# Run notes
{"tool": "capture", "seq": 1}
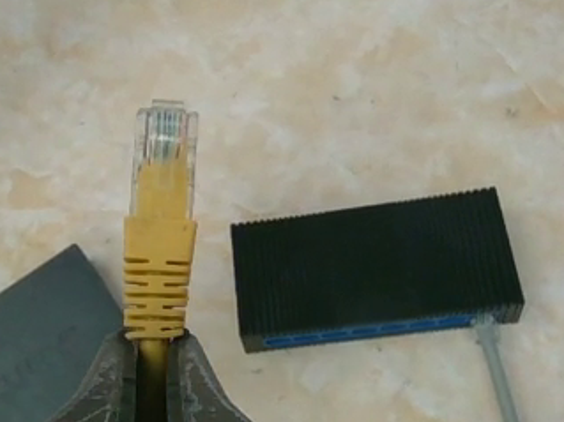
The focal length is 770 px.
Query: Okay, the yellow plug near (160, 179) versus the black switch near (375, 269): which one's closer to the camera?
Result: The yellow plug.
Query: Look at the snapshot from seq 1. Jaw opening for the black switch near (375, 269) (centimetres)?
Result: 6.9cm.
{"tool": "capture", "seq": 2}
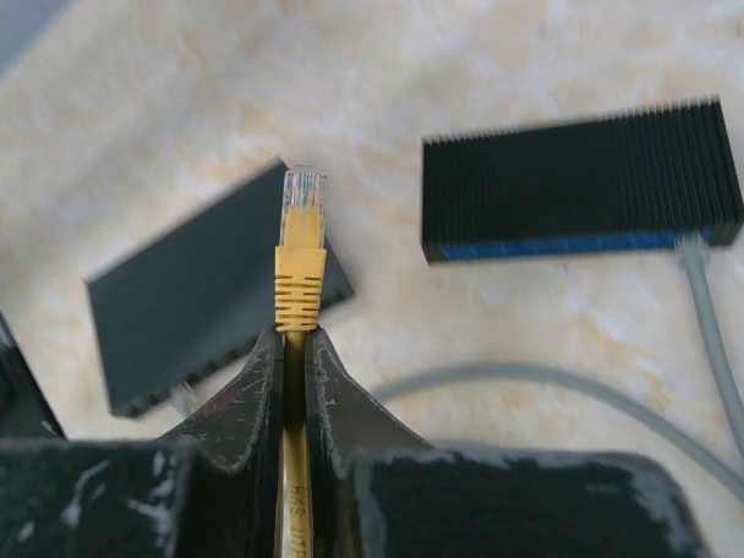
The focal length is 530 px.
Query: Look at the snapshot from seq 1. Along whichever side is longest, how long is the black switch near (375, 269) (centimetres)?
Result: 13.8cm.
